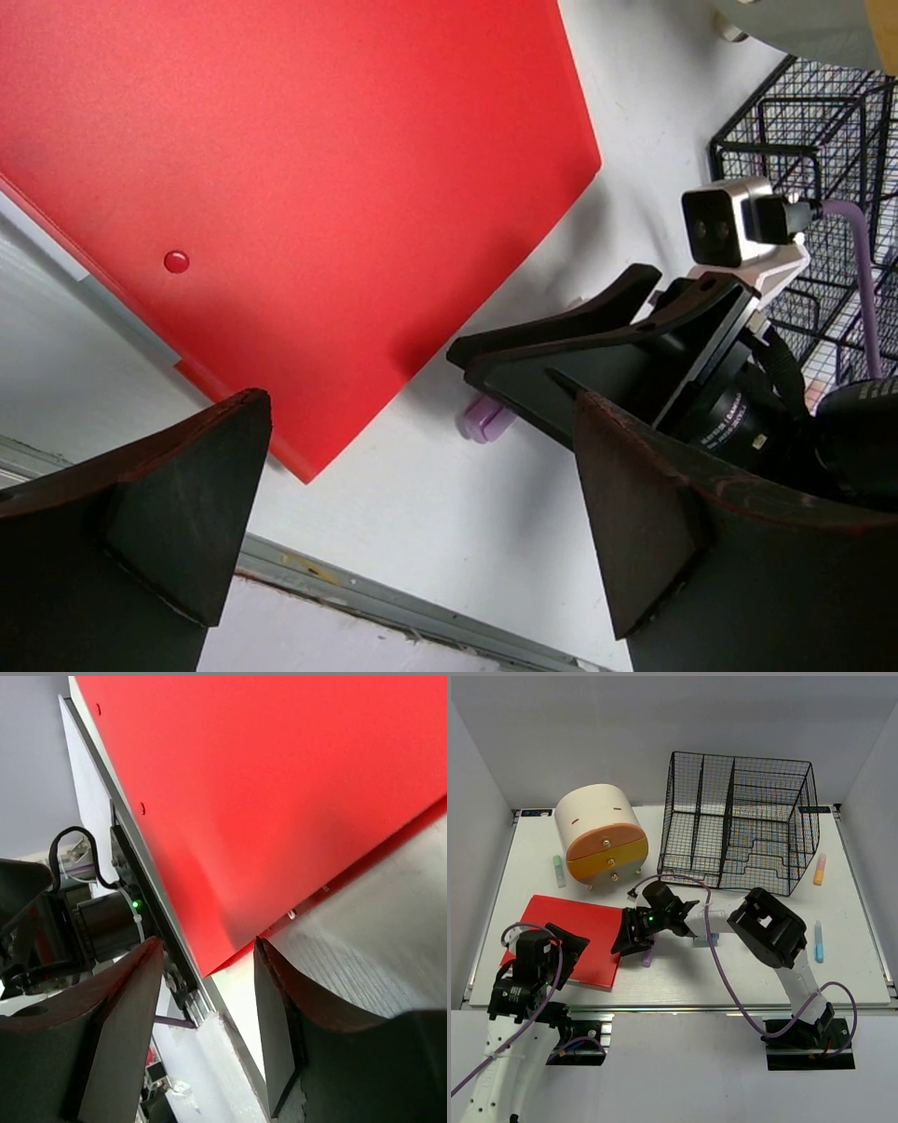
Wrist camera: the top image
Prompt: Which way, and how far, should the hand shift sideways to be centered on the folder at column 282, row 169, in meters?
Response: left 0.053 m

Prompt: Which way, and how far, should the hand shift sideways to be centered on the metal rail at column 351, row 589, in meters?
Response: left 0.046 m

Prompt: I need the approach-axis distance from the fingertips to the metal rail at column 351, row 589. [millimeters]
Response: 9 mm

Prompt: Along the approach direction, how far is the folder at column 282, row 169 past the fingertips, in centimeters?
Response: 9.7 cm

